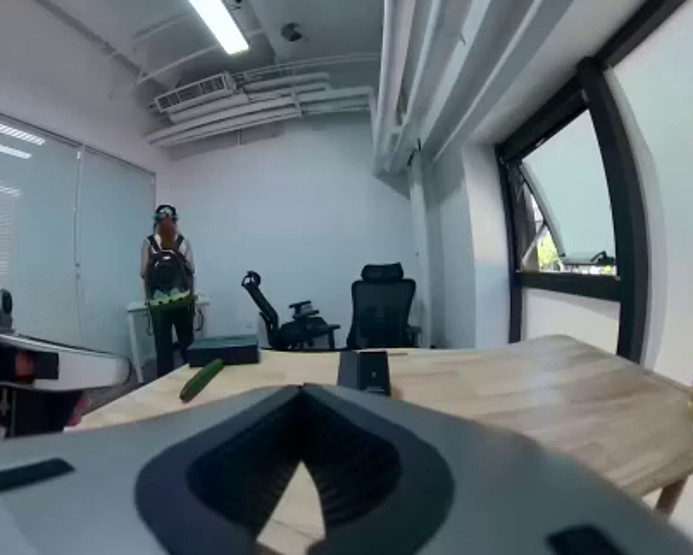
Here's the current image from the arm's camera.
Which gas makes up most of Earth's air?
Nitrogen

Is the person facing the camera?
No, the person has their back to the camera.

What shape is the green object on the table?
It is long and narrow, a bit like a cucumber.

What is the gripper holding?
Nothing

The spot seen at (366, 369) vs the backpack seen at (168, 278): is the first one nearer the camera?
Yes.

